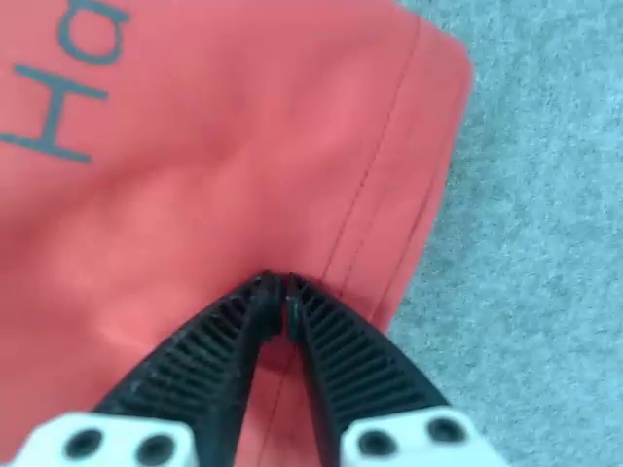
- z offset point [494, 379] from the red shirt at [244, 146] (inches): 3.0
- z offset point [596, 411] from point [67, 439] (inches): 6.6
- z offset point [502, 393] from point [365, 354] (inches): 5.1
